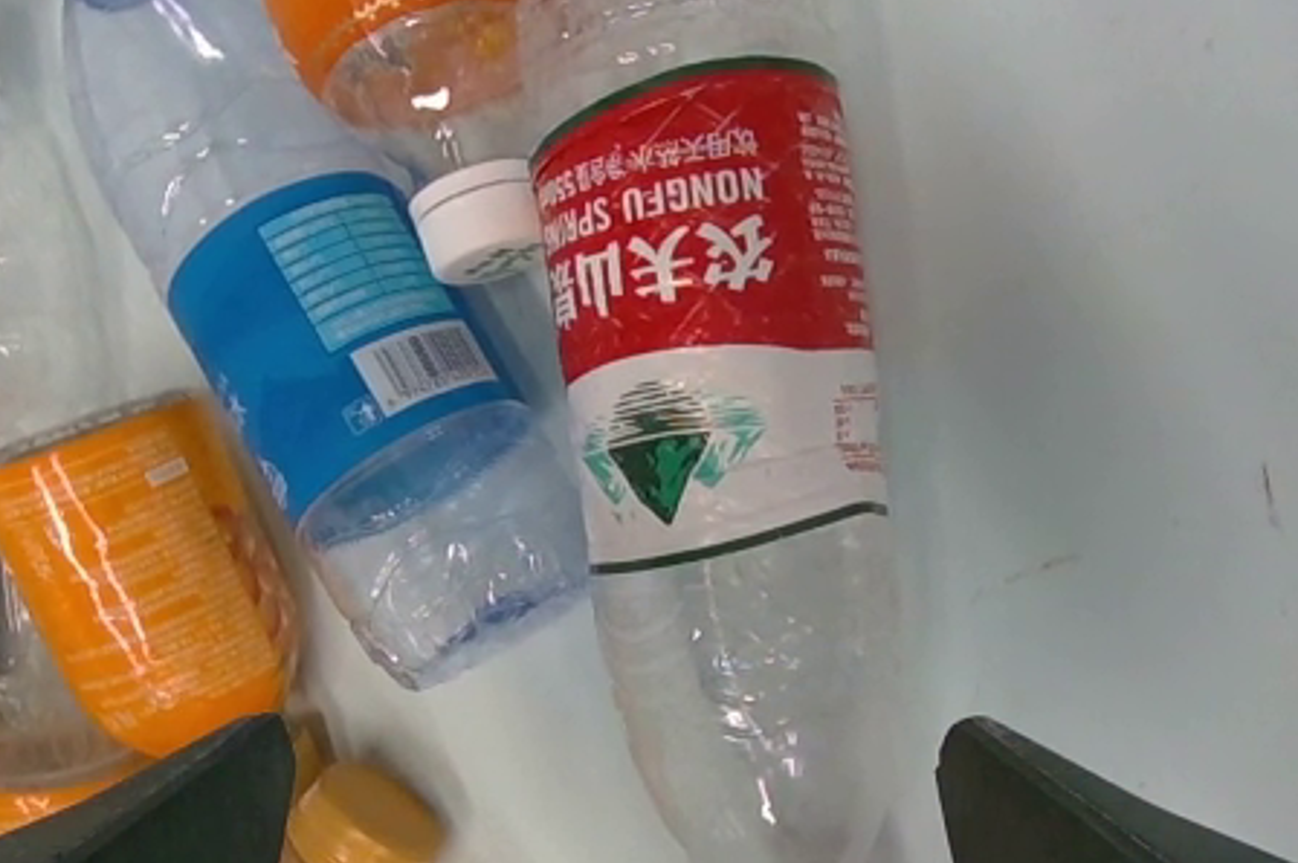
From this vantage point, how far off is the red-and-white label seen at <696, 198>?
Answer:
About 198 mm.
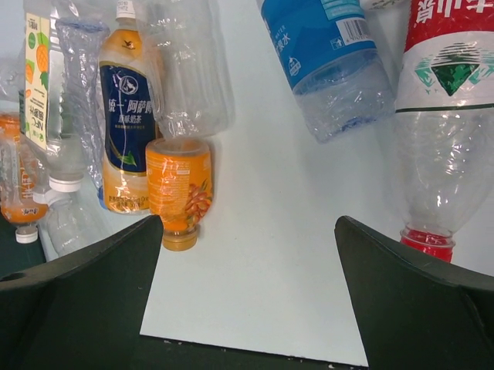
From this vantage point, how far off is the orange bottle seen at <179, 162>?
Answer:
About 281 mm.
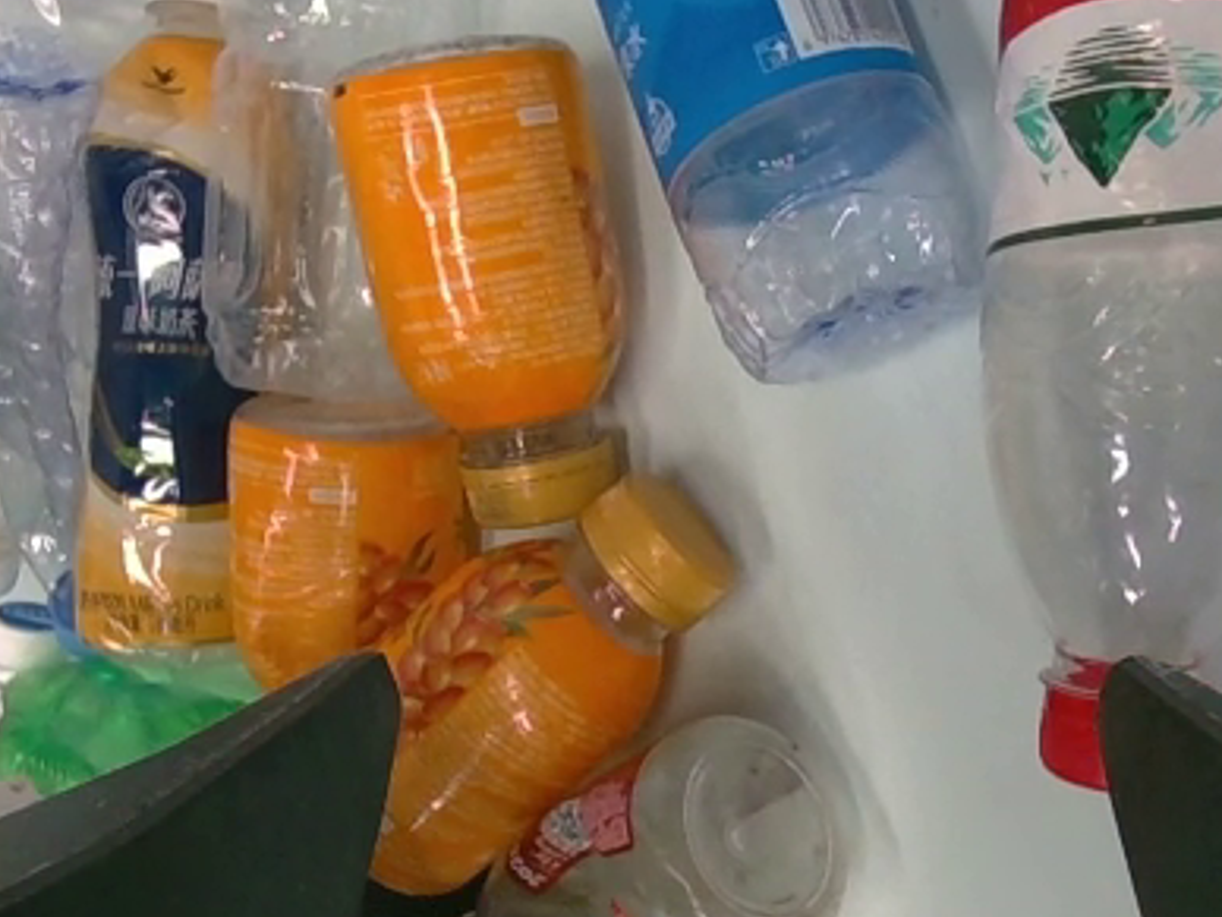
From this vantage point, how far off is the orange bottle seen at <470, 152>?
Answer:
About 285 mm.
